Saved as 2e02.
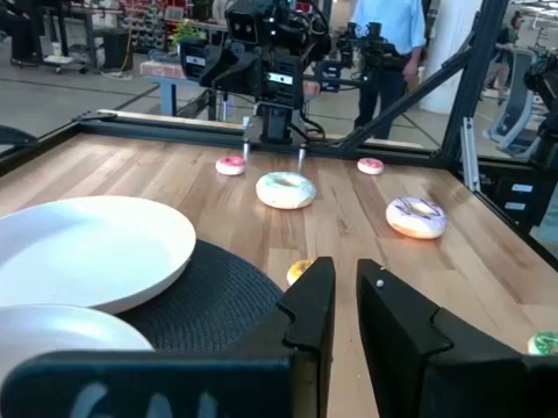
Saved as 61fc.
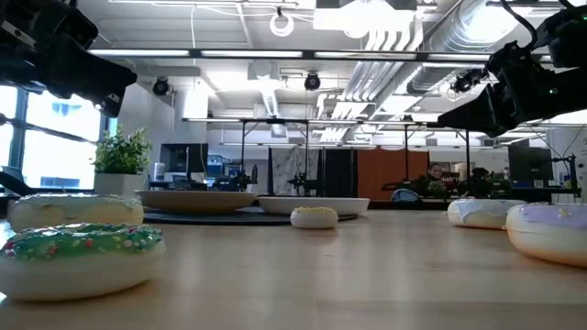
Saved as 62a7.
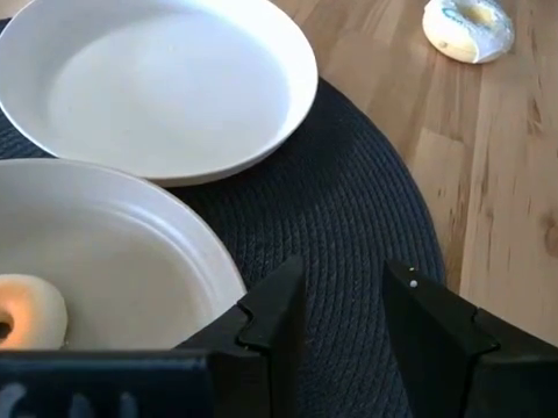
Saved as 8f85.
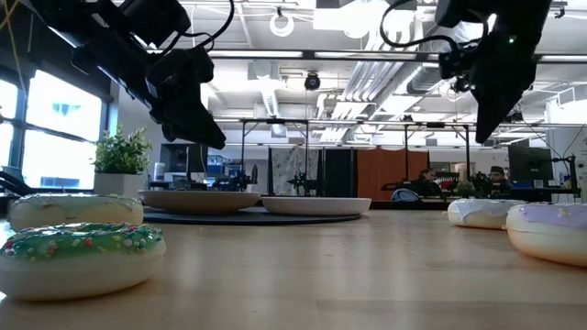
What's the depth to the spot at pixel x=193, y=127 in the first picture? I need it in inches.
31.0 inches or so.
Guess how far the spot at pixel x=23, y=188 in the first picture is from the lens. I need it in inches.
Looks like 20.4 inches.
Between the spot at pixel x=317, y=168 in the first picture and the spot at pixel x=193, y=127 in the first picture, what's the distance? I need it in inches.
They're about 11.0 inches apart.
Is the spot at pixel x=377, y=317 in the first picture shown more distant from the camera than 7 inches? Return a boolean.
False
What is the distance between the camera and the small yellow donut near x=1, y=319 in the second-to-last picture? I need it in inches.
Its depth is about 6.4 inches.
